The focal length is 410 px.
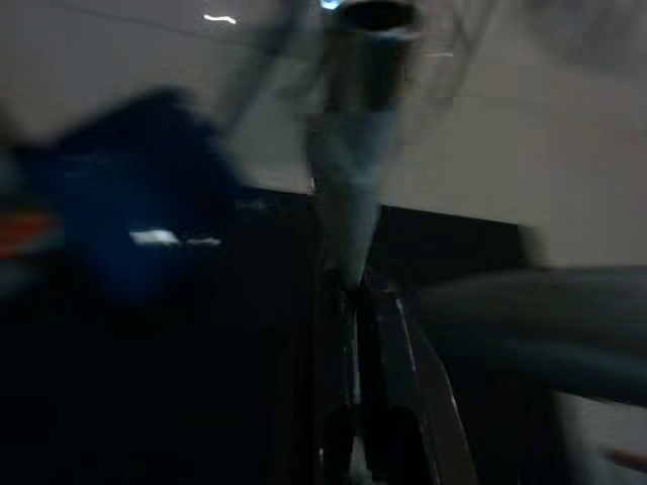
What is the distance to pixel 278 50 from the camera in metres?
0.893

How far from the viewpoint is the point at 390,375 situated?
0.067 meters

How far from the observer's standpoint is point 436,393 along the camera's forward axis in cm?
6.6

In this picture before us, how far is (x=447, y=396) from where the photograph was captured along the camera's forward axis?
6.7 cm

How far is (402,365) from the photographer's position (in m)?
0.069

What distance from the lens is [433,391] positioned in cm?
6.6

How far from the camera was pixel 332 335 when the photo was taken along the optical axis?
0.244 feet
